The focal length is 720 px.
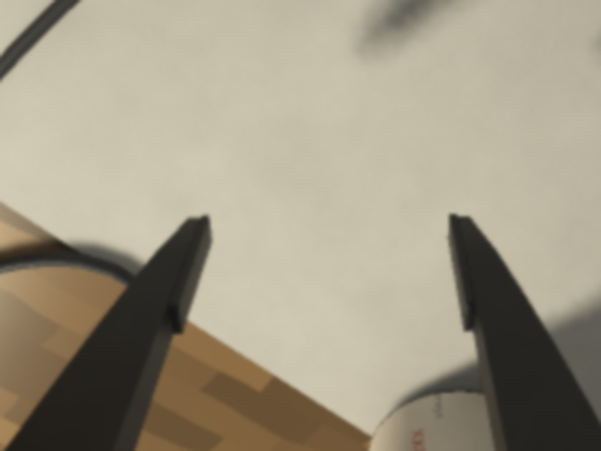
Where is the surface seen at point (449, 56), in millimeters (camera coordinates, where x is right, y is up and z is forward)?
(44, 49, 205)

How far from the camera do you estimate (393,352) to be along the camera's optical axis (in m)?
0.271

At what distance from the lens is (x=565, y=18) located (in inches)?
7.68

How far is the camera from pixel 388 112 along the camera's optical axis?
0.712 feet

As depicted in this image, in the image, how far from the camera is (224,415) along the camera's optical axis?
297 mm

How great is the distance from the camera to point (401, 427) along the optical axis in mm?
272

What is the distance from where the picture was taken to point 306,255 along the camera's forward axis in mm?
250

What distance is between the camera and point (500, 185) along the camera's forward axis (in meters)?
0.228

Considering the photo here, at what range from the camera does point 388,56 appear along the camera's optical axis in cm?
20.7

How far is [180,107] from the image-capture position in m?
0.222
